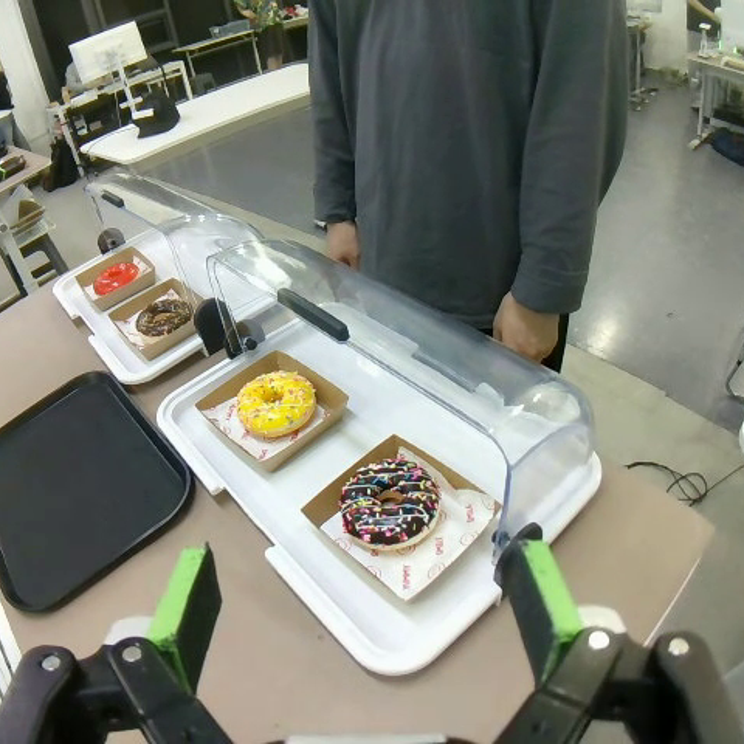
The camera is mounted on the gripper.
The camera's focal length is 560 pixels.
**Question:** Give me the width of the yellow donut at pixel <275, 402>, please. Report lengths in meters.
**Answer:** 0.093 m

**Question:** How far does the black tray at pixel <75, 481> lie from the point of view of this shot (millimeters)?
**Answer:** 640 mm

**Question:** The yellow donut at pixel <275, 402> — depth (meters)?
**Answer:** 0.641 m

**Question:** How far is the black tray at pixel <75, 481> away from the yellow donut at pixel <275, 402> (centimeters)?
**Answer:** 27.7 cm

